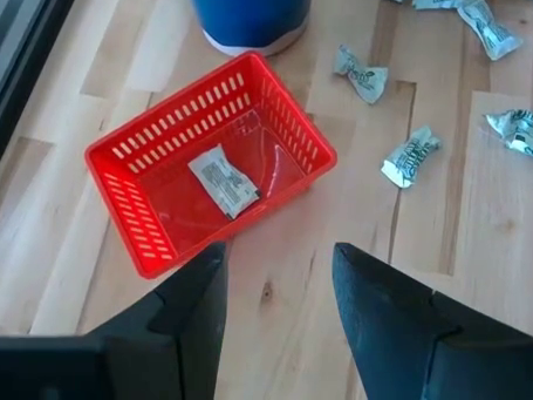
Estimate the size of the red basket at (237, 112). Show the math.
Actual size ≈ 15.1 cm
Opposite edges: (112, 219), (299, 107)
Size in the image = √((299 − 112)² + (219 − 107)²) = 218 px
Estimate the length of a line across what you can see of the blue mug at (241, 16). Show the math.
Actual size ≈ 9.4 cm
Opposite edges: (198, 16), (307, 16)
Size in the image = 307 − 198 = 109 px
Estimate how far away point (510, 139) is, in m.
0.285
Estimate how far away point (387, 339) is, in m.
0.074
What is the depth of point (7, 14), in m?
1.623
